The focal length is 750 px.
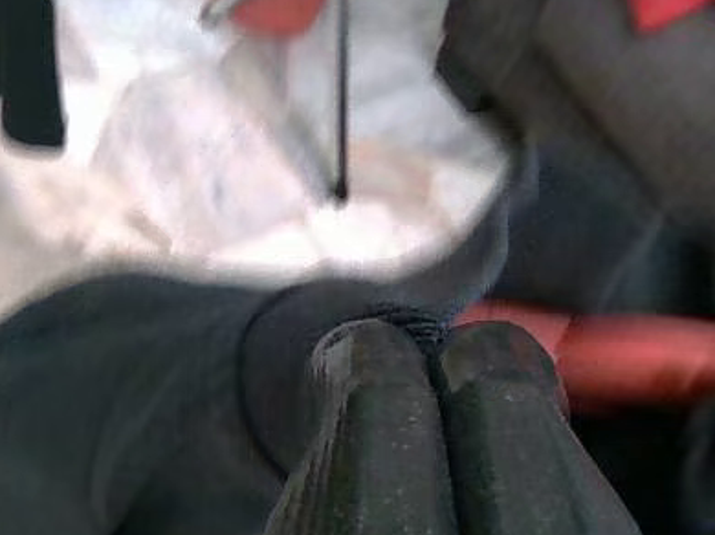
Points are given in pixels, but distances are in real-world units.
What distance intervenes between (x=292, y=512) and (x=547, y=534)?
0.070ft

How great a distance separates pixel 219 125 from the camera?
1.13 m

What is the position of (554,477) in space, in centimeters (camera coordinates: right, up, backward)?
(1.7, -1.8, -6.1)

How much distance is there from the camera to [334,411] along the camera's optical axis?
7.1cm

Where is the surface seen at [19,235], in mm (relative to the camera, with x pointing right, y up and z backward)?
(-407, 38, -900)

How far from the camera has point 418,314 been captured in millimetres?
106

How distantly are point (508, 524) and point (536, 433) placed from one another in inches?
0.43

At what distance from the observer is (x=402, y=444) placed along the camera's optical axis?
0.06 m

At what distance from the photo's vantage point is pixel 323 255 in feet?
3.44

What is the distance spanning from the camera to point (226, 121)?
3.735 feet

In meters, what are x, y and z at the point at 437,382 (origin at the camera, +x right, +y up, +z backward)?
(0.009, -0.012, -0.080)

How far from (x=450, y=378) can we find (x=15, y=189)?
96.8 cm

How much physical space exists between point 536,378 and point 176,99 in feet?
3.68

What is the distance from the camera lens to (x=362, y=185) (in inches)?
45.82

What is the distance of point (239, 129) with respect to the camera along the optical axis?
1138mm

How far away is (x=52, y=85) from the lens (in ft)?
2.27

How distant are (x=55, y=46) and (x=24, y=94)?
0.174 ft
